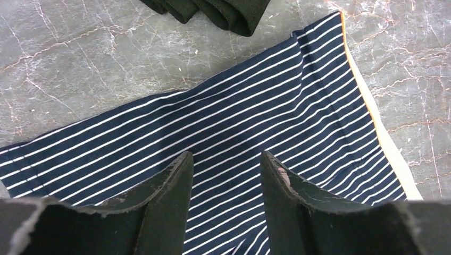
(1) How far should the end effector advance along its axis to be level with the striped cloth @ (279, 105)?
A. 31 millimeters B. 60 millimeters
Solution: A. 31 millimeters
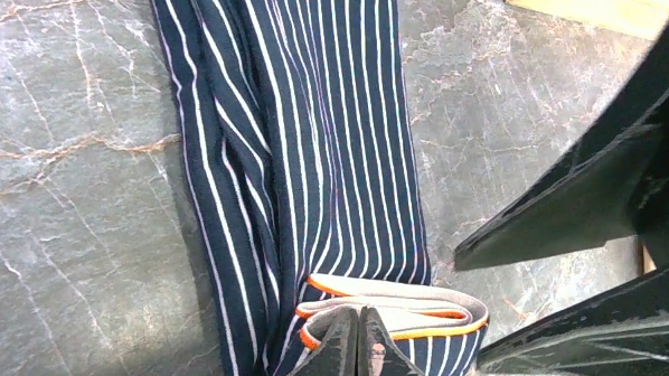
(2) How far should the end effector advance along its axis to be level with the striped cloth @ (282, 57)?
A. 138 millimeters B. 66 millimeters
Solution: B. 66 millimeters
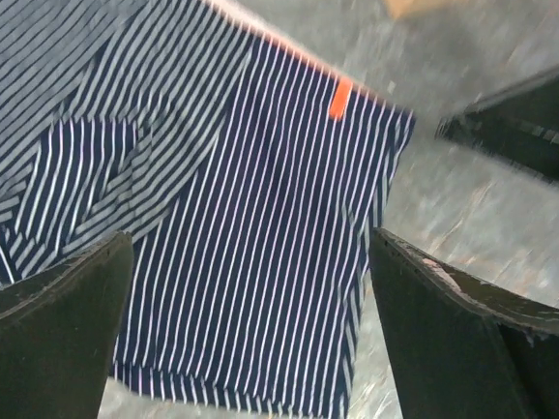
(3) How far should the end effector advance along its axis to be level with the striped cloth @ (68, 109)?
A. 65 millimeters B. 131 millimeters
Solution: B. 131 millimeters
